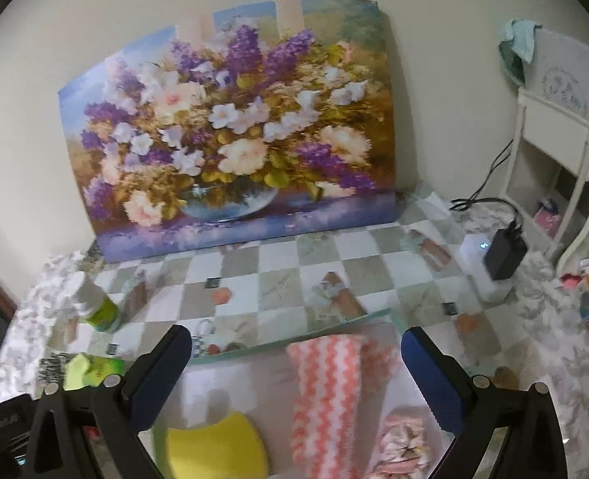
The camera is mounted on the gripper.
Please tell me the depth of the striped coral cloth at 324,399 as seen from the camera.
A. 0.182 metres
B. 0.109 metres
A
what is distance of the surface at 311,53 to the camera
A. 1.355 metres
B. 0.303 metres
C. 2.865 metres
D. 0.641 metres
B
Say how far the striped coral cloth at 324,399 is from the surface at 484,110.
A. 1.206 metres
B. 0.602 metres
B
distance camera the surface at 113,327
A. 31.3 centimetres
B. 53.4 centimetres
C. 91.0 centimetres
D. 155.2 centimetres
A
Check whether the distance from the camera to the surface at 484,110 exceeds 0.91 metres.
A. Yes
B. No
B
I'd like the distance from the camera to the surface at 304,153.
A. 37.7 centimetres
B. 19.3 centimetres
A
